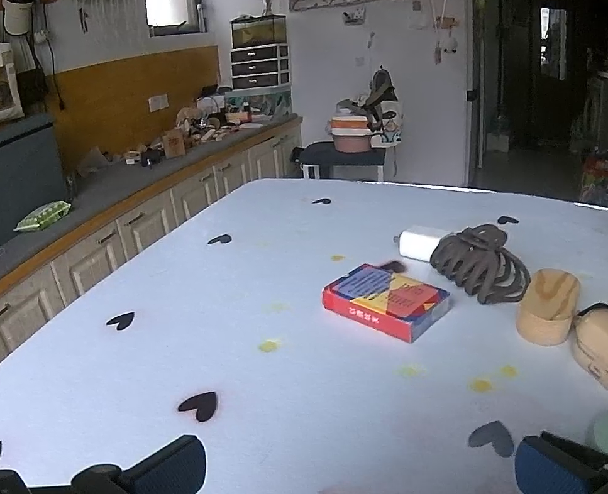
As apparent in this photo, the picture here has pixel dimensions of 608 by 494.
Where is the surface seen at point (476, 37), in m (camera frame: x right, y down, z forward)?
(1.050, -1.400, 2.672)

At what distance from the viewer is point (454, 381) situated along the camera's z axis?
29.7 centimetres

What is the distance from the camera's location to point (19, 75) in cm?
167.8

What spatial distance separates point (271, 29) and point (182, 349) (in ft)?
9.320

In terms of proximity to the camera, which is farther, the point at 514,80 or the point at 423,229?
the point at 514,80

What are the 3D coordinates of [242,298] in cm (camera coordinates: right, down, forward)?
(-5.7, 4.6, 43.1)

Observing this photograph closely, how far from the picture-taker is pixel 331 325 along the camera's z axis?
1.230ft

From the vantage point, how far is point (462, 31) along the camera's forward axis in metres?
2.466

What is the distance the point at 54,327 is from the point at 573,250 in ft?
1.833

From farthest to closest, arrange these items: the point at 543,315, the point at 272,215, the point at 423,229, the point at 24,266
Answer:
the point at 24,266
the point at 272,215
the point at 423,229
the point at 543,315

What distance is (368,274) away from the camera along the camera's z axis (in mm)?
405

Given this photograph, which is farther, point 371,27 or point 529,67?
point 529,67

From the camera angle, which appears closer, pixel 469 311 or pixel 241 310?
pixel 469 311

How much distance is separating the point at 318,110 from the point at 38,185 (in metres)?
1.947

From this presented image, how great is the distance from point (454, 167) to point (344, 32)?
111.1 cm

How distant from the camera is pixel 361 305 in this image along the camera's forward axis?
364 millimetres

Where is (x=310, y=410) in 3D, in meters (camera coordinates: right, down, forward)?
(0.003, 0.104, 0.287)

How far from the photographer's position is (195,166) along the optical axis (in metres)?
2.105

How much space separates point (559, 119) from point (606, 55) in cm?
82.0

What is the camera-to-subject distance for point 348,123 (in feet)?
7.273

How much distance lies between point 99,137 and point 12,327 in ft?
4.168

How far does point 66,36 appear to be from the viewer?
193.2 centimetres

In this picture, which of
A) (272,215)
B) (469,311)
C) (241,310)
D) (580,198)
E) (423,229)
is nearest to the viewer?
(469,311)
